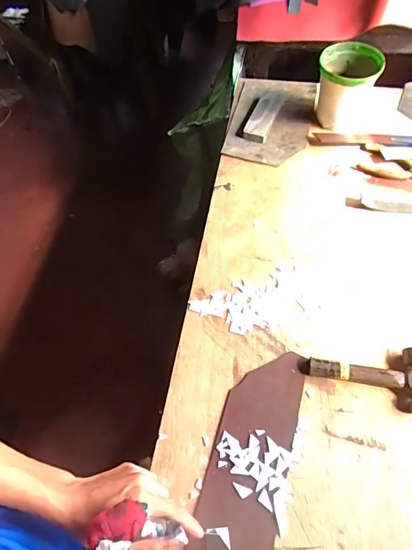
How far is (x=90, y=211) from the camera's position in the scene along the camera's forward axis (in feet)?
5.799

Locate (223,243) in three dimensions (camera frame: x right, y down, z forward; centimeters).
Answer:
(3.1, -5.6, 67.9)

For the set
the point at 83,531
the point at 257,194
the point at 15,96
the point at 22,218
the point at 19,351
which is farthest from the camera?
the point at 15,96

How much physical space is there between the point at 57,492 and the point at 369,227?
0.609 metres

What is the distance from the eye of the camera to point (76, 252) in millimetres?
1650

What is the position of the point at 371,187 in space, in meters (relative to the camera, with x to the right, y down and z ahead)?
(0.312, -0.165, 0.713)

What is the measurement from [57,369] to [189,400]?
3.375 feet

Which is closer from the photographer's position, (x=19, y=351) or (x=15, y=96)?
(x=19, y=351)

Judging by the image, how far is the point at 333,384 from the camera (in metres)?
0.538

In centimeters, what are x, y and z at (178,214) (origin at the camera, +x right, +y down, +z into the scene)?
(-9.9, -21.6, 134.4)

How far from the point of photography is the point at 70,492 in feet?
1.254

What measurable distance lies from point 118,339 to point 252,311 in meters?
0.947

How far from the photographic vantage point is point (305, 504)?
1.517 ft

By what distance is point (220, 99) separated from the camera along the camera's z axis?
1110mm

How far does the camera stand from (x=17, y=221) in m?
1.767

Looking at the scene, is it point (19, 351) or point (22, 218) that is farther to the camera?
point (22, 218)

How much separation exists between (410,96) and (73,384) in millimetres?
1354

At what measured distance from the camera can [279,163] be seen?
761 millimetres

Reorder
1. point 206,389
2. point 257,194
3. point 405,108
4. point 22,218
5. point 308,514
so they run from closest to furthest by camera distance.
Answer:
1. point 308,514
2. point 206,389
3. point 257,194
4. point 405,108
5. point 22,218

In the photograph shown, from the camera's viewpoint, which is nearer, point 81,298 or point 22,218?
point 81,298

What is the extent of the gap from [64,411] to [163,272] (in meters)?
0.612

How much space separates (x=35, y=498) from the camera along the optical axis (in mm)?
360

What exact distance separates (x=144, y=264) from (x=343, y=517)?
1.193 meters
